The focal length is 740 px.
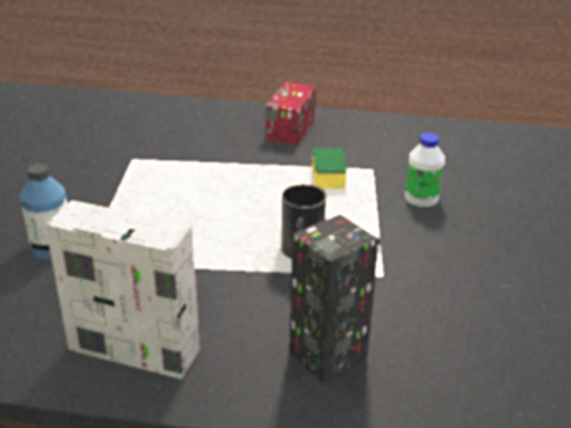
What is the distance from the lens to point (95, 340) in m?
0.946

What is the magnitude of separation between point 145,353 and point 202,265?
0.228 metres

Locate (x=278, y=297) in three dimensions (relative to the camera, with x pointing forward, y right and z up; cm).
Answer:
(107.1, -0.9, -12.1)

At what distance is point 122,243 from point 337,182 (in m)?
0.557

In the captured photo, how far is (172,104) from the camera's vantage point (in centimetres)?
161.8

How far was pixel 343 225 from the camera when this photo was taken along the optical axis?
887 millimetres

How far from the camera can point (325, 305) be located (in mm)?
864

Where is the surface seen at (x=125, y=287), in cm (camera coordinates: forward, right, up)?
(87.8, -18.9, -8.7)

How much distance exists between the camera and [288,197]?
45.23 inches

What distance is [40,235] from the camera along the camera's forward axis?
1114mm

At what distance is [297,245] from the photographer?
0.870 m

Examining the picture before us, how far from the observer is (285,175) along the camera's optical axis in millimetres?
1364

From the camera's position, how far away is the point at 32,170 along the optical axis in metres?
1.082

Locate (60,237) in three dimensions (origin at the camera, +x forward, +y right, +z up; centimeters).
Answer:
(86.8, -26.4, -2.7)
